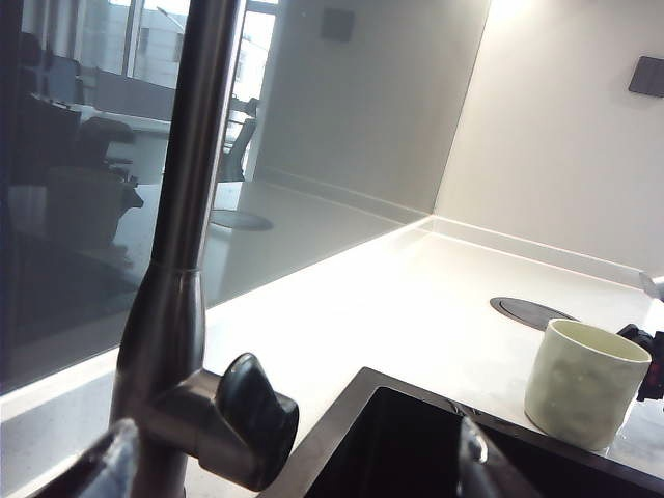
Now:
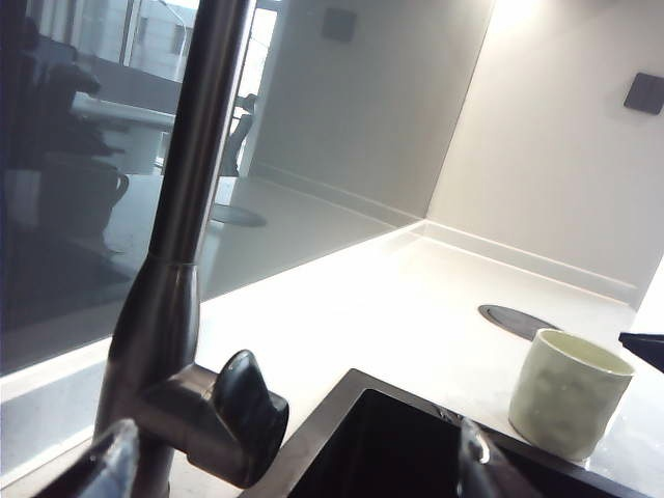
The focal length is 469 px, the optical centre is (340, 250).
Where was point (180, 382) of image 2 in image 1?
[188, 388]
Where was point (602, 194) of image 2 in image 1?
[611, 181]
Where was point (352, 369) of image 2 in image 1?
[364, 368]
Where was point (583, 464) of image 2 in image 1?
[603, 453]
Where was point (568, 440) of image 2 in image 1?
[585, 431]
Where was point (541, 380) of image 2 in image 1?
[556, 371]
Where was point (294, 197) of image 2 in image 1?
[298, 199]
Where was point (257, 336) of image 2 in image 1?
[265, 339]
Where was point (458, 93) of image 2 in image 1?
[460, 87]
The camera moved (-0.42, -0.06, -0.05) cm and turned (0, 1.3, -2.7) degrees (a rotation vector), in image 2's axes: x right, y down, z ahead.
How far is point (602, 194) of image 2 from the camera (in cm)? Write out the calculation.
Same point in image 1: (611, 181)
Lens distortion: small
Corrected for the turn = (611, 181) rotated by (0, -1.3, 2.7) degrees = (600, 194)
Shift in x = 600 - 602 = -2 px, too small to triangulate
Depth by eye ~ 120.5 cm
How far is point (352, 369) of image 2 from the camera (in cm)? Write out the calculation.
Same point in image 1: (364, 368)
Lens distortion: small
Corrected for the turn = (364, 368) rotated by (0, -1.3, 2.7) degrees = (348, 369)
Shift in x = 348 - 352 = -4 px, too small to triangulate
Depth by eye ~ 46.9 cm
